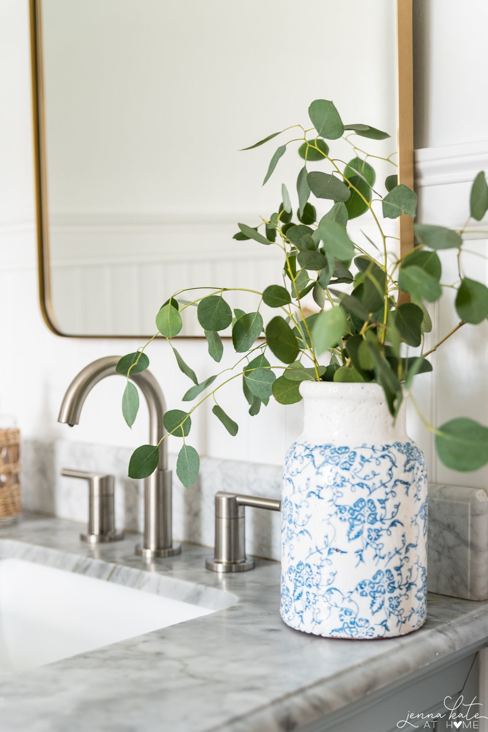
Which one is closer to the lens, point x=220, y=106 or the ceramic vase, in this image? Tell me briefly.
Answer: the ceramic vase
From this vantage point, how far off is the faucet base plate located at x=229, y=565, in m? Tell me briefly.
Answer: Somewhere near 1.25 meters.
Which of the white textured vase rim and the curved faucet spout located at x=162, y=473 is at the greater distance from the camera? Answer in a sentence.
Answer: I think the curved faucet spout.
Give the depth of the faucet handle located at x=234, y=531 relative to the camera. Use m. Tell me briefly.
Answer: Looks like 1.26 meters.
What is the Euclidean distance between the white textured vase rim located at x=342, y=390 and the ceramic vase located at x=353, y=518, in m? Tell me briefly.
Answer: 0.11 meters or so.
Determine the additional camera distance of point x=70, y=355 over point x=411, y=84. Use m. Tell me briefly.
Answer: 0.39 meters behind.
What's the distance between the faucet base plate located at x=229, y=565 and point x=411, y=84, in m? Tell me briefly.
Answer: Around 0.54 meters, point to point.
Depth to point x=462, y=175, please. Use m. Tell me briefly.
Answer: About 1.14 meters.
